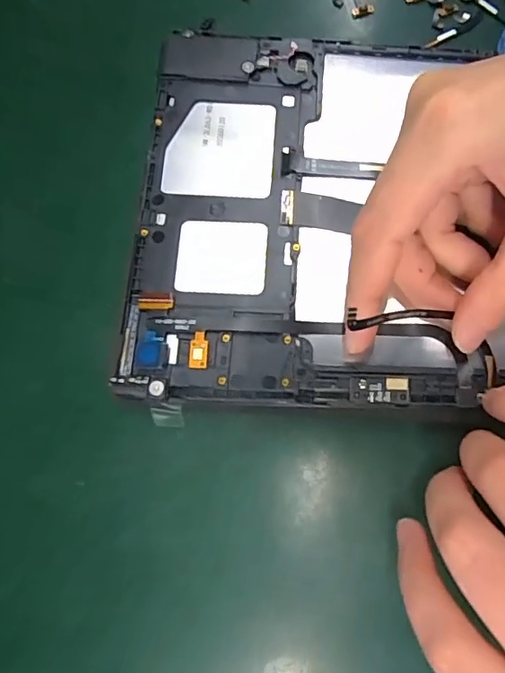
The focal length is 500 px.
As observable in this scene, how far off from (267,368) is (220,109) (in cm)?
10.9

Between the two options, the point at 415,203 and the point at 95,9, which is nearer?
the point at 415,203

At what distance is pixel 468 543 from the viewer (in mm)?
127

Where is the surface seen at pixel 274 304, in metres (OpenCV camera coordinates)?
(0.010, -0.014, 0.185)

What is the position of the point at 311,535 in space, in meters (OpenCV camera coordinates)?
(0.024, 0.067, 0.184)

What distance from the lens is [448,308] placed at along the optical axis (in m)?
0.166

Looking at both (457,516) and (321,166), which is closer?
(457,516)

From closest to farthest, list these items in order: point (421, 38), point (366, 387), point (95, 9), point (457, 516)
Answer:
point (457, 516) → point (366, 387) → point (421, 38) → point (95, 9)

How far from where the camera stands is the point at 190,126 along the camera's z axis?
204 millimetres

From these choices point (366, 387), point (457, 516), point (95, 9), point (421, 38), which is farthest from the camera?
point (95, 9)

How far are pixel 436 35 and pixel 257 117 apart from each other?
10.1 cm

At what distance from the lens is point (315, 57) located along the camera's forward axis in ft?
0.654

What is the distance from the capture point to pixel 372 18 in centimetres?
21.9

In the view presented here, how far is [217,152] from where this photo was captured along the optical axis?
0.658 ft

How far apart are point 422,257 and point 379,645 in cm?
13.2

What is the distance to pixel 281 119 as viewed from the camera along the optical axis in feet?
0.655

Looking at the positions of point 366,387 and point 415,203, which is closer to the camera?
point 415,203

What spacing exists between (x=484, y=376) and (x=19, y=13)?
0.260 m

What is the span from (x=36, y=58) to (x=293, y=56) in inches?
4.89

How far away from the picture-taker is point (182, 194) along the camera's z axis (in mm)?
197

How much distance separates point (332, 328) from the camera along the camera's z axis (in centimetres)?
18.1

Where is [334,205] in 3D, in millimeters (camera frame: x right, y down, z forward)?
(34, -53, 189)
